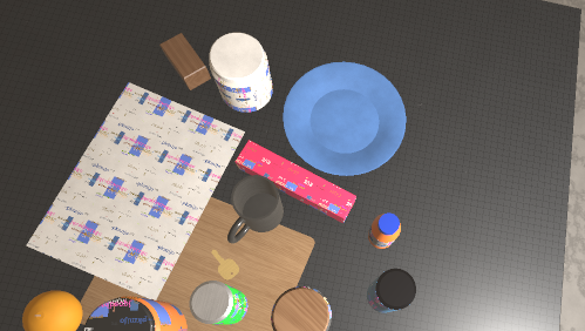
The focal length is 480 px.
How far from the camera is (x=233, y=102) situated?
0.801m

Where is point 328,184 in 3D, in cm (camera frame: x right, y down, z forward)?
(5.8, 3.0, 74.8)

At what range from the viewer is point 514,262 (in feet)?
2.378

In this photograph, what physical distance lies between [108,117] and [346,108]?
1.265 ft

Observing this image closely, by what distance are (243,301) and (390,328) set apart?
0.225 meters

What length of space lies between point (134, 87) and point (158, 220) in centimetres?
23.1

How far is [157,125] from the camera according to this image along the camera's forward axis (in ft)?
2.733

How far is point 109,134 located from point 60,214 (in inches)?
5.63

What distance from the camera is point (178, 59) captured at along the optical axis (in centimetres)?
82.4

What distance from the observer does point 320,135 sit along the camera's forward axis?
2.654 ft

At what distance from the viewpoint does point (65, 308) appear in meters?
0.693

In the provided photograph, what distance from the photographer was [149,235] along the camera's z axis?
2.539 feet

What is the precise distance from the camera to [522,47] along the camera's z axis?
849 millimetres

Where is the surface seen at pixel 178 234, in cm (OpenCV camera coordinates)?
(-17.1, 10.7, 77.2)

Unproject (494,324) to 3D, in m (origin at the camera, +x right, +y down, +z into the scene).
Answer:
(0.313, 0.247, 0.696)

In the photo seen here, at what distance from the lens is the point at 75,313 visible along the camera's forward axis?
2.302 ft
